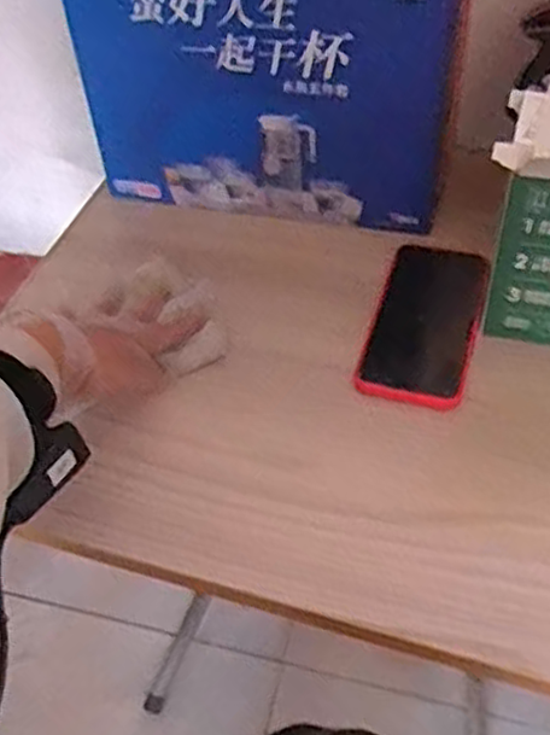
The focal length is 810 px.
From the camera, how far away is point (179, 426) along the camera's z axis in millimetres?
575

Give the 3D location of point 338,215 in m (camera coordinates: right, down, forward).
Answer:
(0.054, -0.131, 0.696)

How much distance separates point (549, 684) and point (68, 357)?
0.327 metres

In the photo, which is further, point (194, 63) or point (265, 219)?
point (265, 219)

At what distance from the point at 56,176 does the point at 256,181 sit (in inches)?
19.03

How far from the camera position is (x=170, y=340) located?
0.593 metres

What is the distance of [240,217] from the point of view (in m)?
0.724

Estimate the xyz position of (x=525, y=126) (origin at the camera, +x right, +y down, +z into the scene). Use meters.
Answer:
(0.154, -0.149, 0.504)

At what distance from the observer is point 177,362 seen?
0.588m

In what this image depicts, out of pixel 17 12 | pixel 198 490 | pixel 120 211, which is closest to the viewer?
pixel 198 490

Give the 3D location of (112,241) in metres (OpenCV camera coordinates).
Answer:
(-0.147, -0.114, 0.724)

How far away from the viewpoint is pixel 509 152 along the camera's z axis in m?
0.499

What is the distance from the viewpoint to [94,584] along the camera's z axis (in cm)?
91.4

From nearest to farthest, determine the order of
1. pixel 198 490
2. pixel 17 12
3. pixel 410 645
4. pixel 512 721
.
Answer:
pixel 410 645
pixel 198 490
pixel 512 721
pixel 17 12

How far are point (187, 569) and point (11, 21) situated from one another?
721 mm

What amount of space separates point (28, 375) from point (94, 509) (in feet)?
0.373

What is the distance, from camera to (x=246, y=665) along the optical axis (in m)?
0.905

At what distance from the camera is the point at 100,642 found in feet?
2.947

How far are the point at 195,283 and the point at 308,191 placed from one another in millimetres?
132

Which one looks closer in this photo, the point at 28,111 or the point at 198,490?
the point at 198,490

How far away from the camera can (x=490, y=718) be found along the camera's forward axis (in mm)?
835

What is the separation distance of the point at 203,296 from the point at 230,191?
0.125 m

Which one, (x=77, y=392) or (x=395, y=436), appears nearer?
(x=77, y=392)
